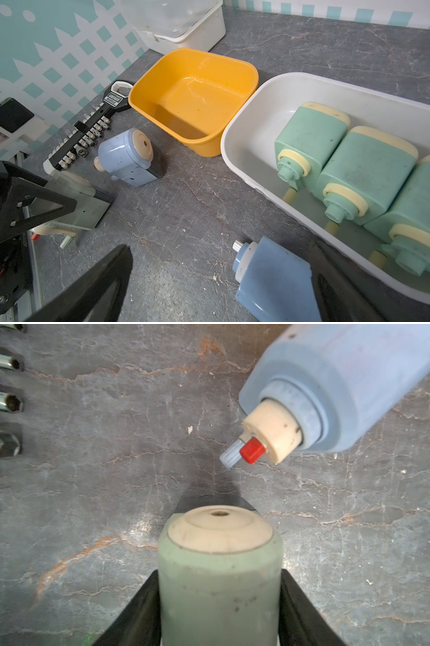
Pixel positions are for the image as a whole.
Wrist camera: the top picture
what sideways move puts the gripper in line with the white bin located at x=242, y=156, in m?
0.038 m to the right
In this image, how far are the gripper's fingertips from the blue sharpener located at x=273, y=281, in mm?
74 mm
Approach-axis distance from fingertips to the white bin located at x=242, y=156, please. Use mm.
198 mm
